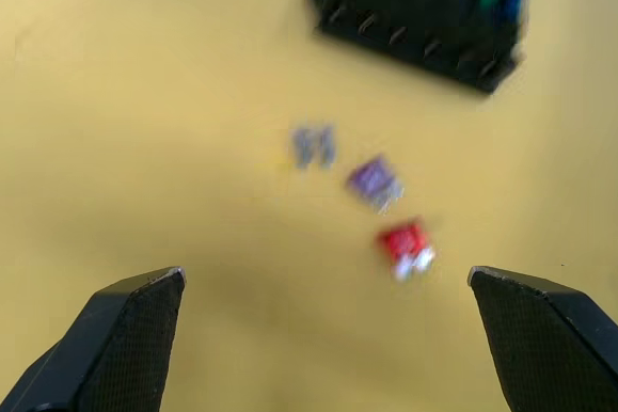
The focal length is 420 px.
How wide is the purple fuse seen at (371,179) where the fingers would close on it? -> 1.9 cm.
